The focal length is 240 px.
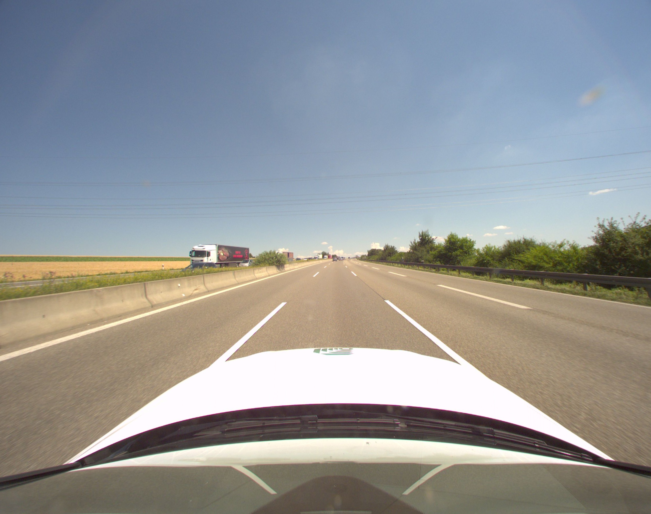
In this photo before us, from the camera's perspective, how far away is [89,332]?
17.4 feet

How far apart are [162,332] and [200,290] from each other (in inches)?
238

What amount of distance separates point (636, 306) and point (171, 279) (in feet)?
49.2

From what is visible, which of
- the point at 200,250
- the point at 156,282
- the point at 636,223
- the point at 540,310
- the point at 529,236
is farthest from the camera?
the point at 200,250

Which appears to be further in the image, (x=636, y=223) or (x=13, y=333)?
(x=636, y=223)

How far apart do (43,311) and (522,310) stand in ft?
37.2

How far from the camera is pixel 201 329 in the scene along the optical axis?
17.4 ft

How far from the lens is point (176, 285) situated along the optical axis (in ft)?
30.8

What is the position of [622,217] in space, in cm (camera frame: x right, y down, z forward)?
(1459, -185, 1214)

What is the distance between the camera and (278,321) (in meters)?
5.89

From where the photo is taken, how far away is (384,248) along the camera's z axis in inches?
2864

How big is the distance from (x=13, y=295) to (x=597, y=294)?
662 inches

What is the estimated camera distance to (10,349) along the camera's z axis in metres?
4.26

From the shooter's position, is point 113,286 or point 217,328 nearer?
point 217,328

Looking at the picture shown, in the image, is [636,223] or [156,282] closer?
[156,282]

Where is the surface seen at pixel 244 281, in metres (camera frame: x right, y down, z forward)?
(-5.54, 1.68, 15.82)

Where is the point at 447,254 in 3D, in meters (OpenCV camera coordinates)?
(13.94, -0.12, 28.89)

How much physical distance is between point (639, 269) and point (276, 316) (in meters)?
15.4

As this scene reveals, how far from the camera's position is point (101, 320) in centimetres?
610

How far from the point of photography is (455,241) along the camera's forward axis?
2818cm

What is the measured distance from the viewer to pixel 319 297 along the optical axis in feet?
31.4

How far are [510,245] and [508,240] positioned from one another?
49 cm

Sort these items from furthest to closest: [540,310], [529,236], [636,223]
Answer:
[529,236] > [636,223] > [540,310]
